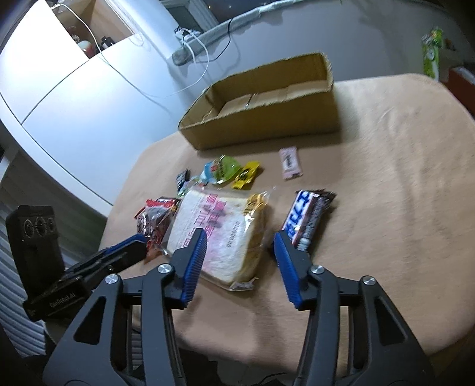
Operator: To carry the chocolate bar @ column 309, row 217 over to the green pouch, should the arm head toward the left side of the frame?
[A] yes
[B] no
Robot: A
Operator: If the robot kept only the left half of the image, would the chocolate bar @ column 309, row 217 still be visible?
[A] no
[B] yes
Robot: A
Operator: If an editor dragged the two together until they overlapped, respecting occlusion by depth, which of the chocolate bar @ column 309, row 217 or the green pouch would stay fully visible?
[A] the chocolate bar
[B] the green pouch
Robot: A
